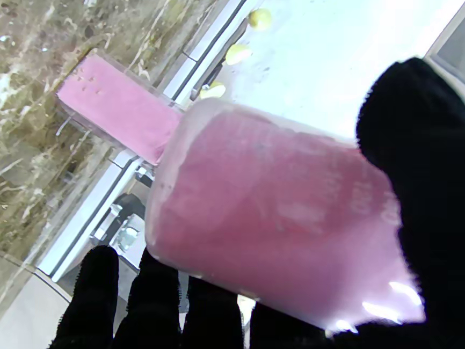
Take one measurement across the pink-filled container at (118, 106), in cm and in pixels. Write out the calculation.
True span ~ 6.0 cm
Edges: (102, 136), (138, 78)
Span in pixels = sqrt((138 - 102)**2 + (136 - 78)**2) = 68 px
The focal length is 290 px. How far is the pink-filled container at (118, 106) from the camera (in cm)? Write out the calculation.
Depth = focal length * true span / span in pixels = 290 * 6.0 / 68 = 25.6 cm
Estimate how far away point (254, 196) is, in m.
0.080
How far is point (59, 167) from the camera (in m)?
0.335
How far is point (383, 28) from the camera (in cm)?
50.6
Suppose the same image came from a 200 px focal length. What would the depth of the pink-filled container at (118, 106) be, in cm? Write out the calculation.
Depth = focal length * true span / span in pixels = 200 * 6.0 / 68 = 17.6 cm
